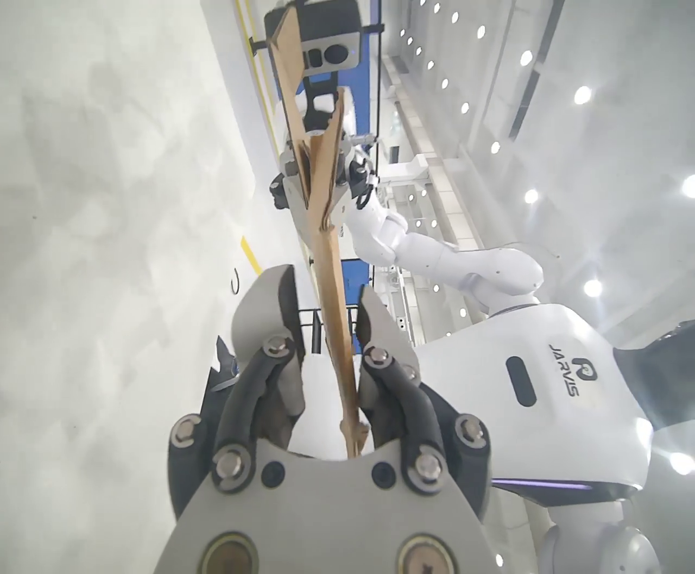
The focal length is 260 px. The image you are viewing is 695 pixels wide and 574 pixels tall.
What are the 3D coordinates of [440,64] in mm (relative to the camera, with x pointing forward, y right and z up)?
(5736, 2532, 5277)

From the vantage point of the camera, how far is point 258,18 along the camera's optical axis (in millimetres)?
2068

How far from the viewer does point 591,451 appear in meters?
0.28

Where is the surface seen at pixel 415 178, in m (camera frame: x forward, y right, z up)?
(6.304, 2.053, 2.776)

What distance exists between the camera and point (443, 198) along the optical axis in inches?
230.46

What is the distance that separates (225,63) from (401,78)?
252.93 inches

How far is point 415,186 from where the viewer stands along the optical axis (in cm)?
647.8

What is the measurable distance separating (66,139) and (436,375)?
19.89 inches

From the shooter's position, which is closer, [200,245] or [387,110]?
[200,245]

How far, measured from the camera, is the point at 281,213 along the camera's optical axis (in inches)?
117.33

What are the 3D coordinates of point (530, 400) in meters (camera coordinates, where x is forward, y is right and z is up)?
(0.331, 0.263, -0.144)

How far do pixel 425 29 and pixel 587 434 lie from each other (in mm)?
8460

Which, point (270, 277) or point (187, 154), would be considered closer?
point (270, 277)

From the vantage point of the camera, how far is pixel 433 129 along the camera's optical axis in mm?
6178

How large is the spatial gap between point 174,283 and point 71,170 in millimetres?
150

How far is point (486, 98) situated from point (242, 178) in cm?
629.0

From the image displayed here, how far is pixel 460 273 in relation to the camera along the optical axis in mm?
543

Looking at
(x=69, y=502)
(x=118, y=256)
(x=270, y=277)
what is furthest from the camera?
(x=118, y=256)

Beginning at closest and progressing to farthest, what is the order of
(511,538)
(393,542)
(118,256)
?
(393,542)
(118,256)
(511,538)

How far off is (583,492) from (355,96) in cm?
313.0

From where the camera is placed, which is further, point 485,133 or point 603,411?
point 485,133

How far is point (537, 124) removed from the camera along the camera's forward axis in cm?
388.3

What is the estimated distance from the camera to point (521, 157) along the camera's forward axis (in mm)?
4305
